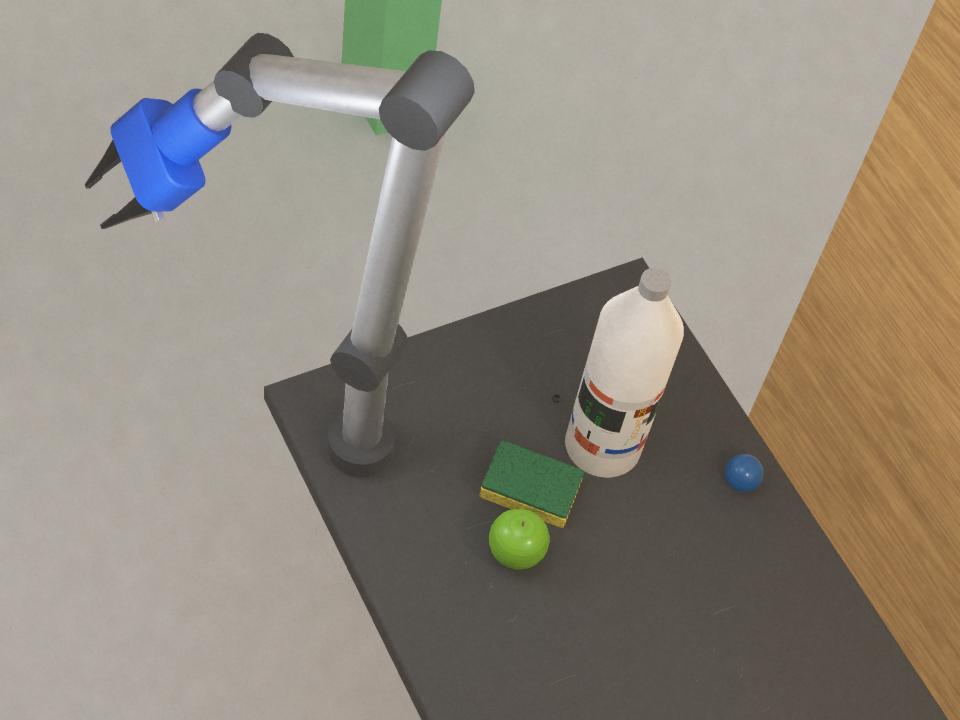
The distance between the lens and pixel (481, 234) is 3.08 metres.
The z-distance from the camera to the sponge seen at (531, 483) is 1.81 metres.
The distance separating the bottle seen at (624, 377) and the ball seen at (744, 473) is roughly 0.23 metres.
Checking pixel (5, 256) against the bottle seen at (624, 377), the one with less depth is the bottle seen at (624, 377).
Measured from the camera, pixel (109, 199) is 3.03 metres away.
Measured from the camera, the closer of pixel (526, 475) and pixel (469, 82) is pixel (469, 82).
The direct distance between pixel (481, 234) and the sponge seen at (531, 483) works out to 1.32 metres.
